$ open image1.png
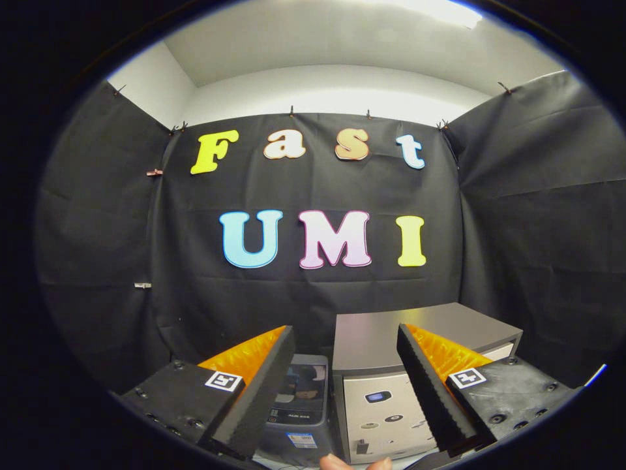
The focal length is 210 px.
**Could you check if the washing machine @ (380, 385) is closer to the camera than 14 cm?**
Nope

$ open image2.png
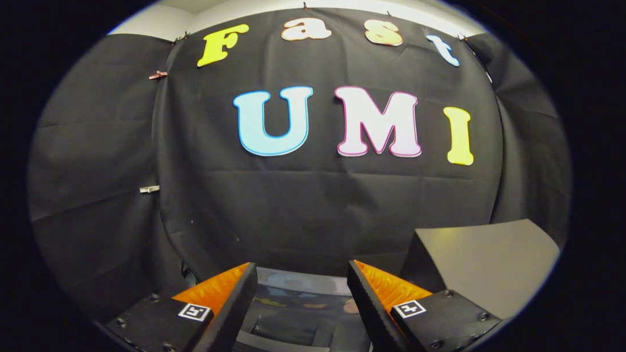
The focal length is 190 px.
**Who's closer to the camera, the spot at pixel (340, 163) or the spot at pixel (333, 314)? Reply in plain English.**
That's the spot at pixel (333, 314).

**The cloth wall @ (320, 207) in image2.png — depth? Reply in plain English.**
Around 71.4 cm.

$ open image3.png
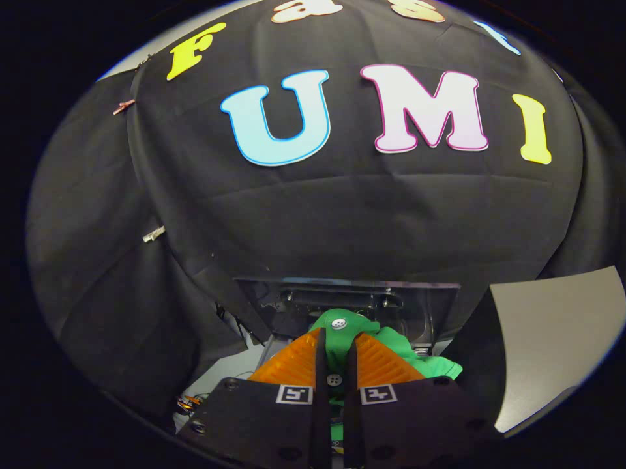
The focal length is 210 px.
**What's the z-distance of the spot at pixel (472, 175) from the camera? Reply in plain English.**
Its depth is about 47.6 cm.

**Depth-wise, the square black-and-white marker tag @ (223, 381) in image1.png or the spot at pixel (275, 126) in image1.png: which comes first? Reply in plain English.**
That would be the square black-and-white marker tag @ (223, 381) in image1.png.

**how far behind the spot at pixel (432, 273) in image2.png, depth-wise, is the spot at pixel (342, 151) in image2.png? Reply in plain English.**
Close to 51.1 cm.

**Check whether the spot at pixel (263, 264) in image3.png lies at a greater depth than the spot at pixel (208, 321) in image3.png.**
Nope

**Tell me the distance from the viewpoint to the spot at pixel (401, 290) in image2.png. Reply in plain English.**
Maybe 8.7 cm.

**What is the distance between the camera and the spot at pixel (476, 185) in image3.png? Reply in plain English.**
The spot at pixel (476, 185) in image3.png sits about 48.6 cm away.

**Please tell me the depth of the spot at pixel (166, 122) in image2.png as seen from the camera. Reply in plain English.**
I'd estimate 70.8 cm.

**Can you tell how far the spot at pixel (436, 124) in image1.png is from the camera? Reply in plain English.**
111.3 cm.

